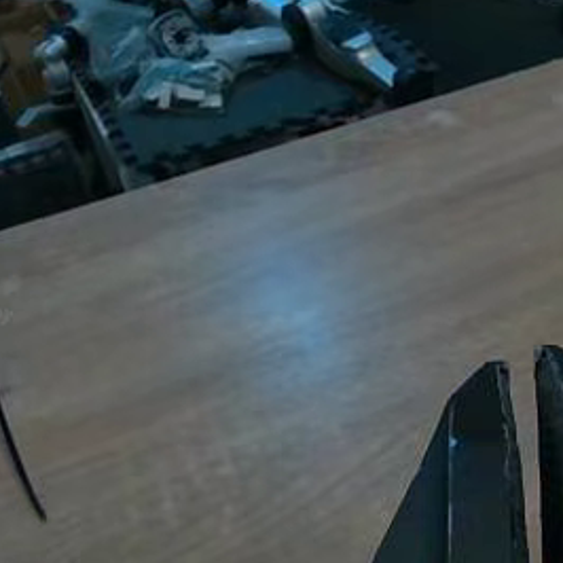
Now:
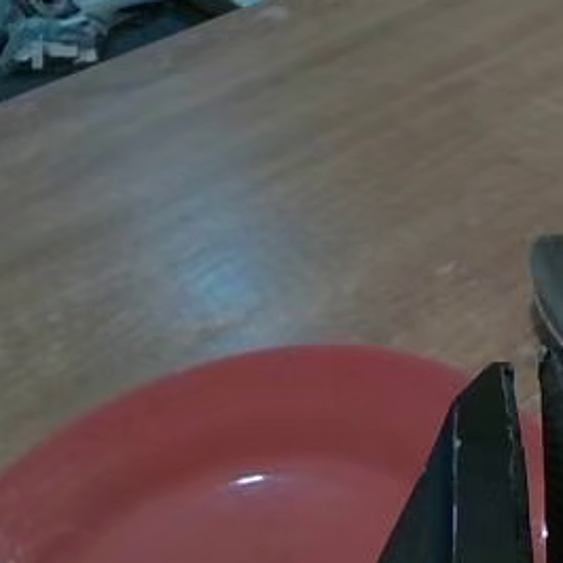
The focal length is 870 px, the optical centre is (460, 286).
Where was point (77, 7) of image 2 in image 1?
[206, 50]
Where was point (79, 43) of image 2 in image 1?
[206, 87]
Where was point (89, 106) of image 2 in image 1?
[253, 203]
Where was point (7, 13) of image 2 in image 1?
[141, 51]
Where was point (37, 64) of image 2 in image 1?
[163, 104]
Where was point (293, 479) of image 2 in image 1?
out of view
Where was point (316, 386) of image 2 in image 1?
out of view
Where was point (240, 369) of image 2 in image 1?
out of view
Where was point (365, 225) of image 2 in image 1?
out of view
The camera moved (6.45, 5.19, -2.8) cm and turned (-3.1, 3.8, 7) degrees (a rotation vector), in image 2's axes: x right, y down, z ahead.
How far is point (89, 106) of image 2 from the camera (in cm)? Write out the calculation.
In image 1: (253, 203)
Lens distortion: small
With the camera's turn undone = (253, 203) rotated by (3.1, -3.8, -7) degrees = (178, 183)
Parallax in x = 178 − 89 = 89 px
Pixels from centre = 178 − 460 = -282 px
Depth = (focal length × move right − pixels from centre × move ahead) / parallax = (870 × 6.45 − (-282) × (-2.8)) / 89 = (5611.5 − 789.6) / 89 = 4821.9 / 89 = 54.2 cm
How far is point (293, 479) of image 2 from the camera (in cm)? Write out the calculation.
In image 1: out of view, so can't triangulate
Depth ≈ 24.9 cm
